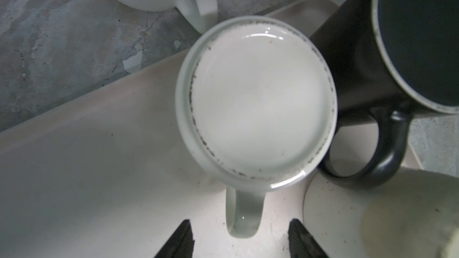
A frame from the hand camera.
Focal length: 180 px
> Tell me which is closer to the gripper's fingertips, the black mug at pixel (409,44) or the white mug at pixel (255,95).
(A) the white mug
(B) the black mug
A
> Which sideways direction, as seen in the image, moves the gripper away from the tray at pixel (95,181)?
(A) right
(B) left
A
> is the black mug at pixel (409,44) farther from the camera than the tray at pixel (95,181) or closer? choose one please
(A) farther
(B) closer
B
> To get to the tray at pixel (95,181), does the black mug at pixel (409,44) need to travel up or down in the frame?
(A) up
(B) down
B
